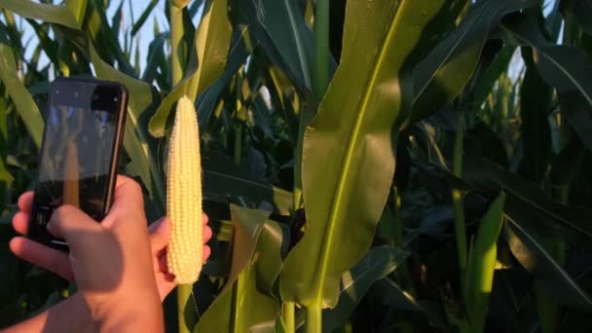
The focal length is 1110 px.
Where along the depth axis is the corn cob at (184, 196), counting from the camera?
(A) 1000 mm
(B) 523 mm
A
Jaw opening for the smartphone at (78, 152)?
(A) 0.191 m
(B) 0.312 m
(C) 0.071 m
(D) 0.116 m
C
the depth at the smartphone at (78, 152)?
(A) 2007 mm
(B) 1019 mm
B
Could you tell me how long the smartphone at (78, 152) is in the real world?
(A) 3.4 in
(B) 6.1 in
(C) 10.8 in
B
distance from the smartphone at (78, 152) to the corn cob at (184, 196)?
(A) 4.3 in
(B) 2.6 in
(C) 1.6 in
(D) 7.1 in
A
